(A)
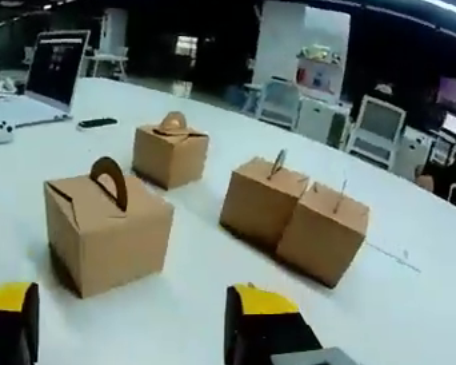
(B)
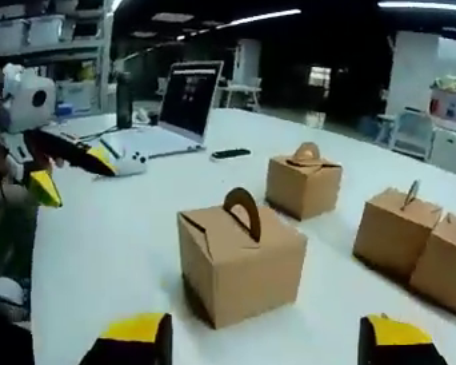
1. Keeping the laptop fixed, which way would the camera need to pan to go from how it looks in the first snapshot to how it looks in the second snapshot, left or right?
Left
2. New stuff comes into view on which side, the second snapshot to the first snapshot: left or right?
Right
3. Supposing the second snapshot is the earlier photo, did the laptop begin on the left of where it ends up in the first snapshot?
No
